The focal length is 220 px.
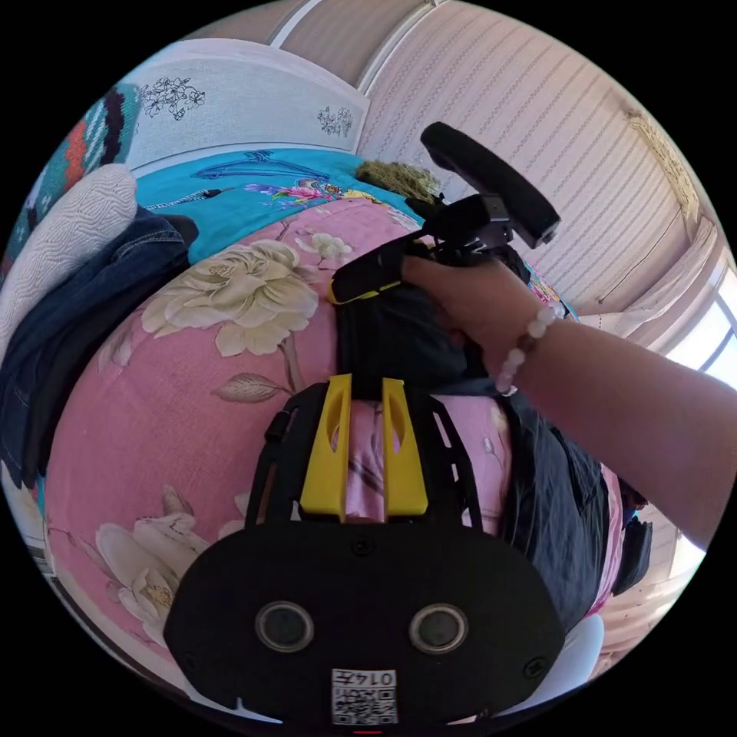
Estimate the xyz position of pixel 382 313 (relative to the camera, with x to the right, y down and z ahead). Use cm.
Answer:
(1.2, -6.3, 21.3)

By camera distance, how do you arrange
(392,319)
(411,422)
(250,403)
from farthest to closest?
1. (392,319)
2. (250,403)
3. (411,422)

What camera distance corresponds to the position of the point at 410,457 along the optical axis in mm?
76

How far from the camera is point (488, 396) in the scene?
218 mm

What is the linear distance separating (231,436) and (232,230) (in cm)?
28.5

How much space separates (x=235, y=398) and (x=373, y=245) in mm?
298

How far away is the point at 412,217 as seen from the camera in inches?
19.83

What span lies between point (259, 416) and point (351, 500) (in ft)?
0.250

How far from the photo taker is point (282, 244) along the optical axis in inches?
9.07

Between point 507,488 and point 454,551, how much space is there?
0.608 ft

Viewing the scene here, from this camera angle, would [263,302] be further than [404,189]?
No

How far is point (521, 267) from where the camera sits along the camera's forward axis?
27.18 inches

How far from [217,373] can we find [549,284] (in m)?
2.132

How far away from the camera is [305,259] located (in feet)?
0.753

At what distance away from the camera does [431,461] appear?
0.243 ft

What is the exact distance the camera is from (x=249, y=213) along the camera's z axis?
0.257 metres

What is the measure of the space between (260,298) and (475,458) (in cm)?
23.9

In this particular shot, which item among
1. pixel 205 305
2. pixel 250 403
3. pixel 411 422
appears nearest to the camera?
pixel 411 422

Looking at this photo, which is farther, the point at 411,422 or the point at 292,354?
the point at 292,354

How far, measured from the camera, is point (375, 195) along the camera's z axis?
0.532m

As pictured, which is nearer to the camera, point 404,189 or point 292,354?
point 292,354

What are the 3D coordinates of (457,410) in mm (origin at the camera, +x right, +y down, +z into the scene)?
(82, 32, 190)

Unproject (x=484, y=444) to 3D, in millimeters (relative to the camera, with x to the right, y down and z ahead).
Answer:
(107, 65, 182)
